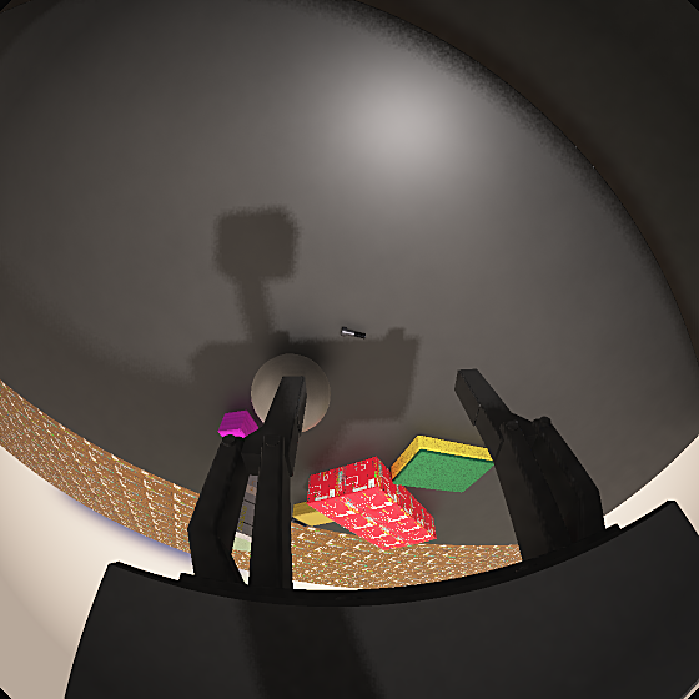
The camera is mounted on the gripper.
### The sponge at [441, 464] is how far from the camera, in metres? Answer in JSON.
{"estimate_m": 0.323}

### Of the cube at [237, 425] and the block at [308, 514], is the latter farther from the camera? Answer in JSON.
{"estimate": true}

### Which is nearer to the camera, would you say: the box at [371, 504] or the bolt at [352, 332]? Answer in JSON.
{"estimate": "bolt"}

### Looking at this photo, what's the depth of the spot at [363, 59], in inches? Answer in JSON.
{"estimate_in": 5.2}

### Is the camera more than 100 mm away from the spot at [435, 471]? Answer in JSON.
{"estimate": true}

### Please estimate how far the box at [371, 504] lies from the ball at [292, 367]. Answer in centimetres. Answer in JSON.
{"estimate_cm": 22.7}

